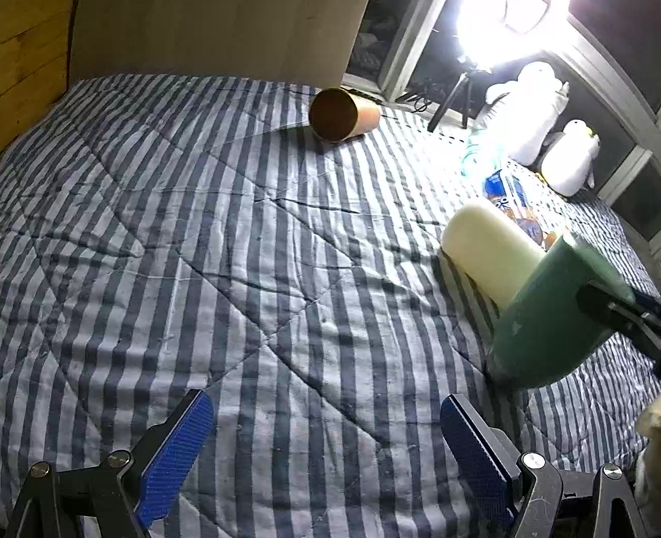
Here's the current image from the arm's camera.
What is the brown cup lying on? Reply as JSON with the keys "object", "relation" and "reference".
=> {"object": "brown cup", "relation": "on", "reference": "striped quilted cover"}
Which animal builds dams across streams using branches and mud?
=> The beaver
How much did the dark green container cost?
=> Can't tell from the photo.
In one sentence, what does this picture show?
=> A gripper with blue pads reaches over a striped quilted cover holding several cup-like containers, with a bright lamp and two white penguin plush toys by a window.
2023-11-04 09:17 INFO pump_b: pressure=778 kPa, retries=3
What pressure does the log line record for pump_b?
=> The log line records a pressure of 778 kPa.
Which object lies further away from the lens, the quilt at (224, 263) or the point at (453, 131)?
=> point at (453, 131)
